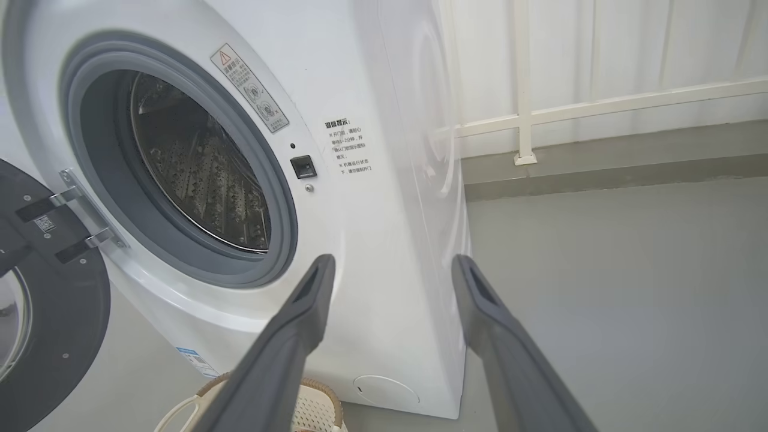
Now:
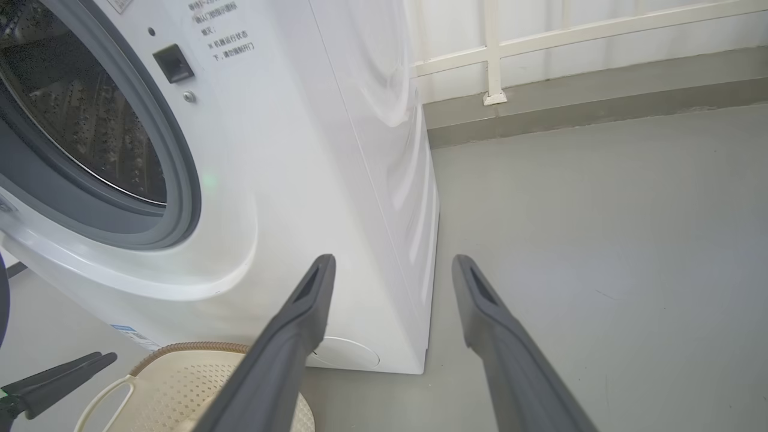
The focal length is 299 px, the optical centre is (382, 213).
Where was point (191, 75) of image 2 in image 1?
[314, 175]
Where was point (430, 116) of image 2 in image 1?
[466, 172]
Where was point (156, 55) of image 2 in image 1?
[292, 160]
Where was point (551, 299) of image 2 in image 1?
[579, 356]
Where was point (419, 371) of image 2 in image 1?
[454, 415]
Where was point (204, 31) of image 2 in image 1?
[338, 156]
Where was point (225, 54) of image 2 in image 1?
[350, 171]
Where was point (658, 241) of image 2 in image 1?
[684, 307]
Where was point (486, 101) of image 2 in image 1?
[517, 161]
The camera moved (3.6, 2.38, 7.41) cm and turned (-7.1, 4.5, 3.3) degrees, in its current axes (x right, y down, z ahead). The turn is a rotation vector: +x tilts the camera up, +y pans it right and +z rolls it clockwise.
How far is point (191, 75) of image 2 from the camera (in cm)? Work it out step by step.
Same point in image 1: (314, 175)
Lens distortion: small
Without the rotation = (314, 175) rotated by (7.1, -4.5, -3.3) degrees = (284, 140)
Shift in x = 284 − 191 = 93 px
Pixels from centre = 284 − 382 = -98 px
Depth = (focal length × move right − pixels from centre × move ahead) ÷ shift = (299 × 3.6 − (-98) × 7.41) ÷ 93 = (1076.4 − (-726.18)) ÷ 93 = 1802.58 ÷ 93 = 19.4 cm
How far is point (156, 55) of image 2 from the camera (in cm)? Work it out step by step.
Same point in image 1: (292, 160)
Lens distortion: too large to triangulate
Estimated depth ≈ 18.1 cm
